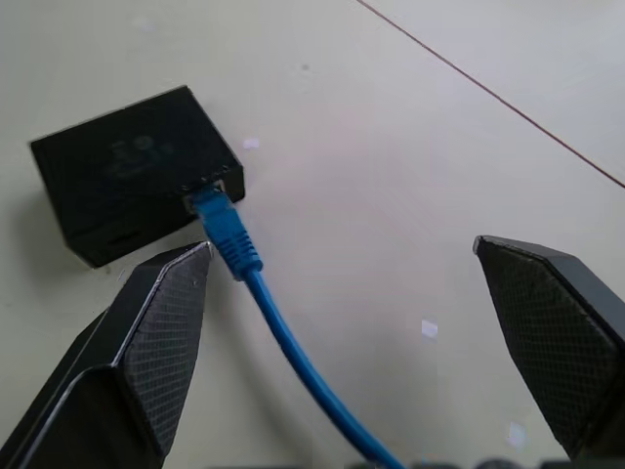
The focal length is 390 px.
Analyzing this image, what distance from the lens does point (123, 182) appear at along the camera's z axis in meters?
0.13

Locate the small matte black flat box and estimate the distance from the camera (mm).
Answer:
(131, 172), 130 mm

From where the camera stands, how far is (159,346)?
0.07 m

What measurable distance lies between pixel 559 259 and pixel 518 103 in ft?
0.54

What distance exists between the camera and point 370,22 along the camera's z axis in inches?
9.26

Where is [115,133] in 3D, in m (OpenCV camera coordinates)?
(-0.069, -0.037, 0.139)

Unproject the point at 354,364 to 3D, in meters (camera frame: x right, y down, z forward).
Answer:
(0.014, 0.041, 0.120)

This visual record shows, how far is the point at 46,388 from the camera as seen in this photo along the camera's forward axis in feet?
0.18

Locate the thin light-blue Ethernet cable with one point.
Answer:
(284, 337)

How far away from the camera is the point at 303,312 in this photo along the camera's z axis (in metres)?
0.13

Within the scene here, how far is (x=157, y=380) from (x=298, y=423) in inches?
2.28

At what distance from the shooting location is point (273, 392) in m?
0.11

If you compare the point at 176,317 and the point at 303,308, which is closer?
the point at 176,317

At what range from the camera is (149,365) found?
6.4cm

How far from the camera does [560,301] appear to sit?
6.9 centimetres

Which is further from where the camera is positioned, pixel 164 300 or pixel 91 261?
pixel 91 261
